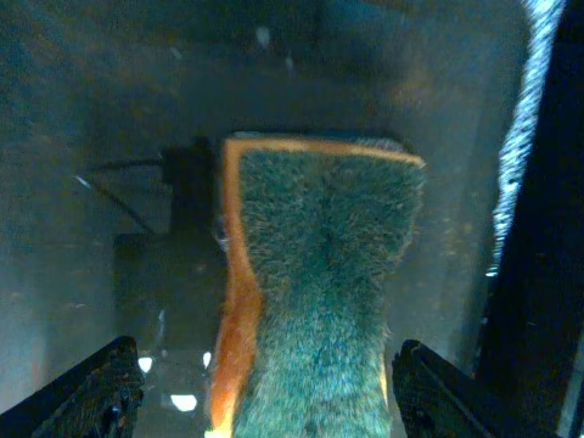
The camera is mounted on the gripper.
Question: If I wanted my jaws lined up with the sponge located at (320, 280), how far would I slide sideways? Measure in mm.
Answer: 15 to the right

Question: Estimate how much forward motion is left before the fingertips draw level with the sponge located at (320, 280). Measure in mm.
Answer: 18

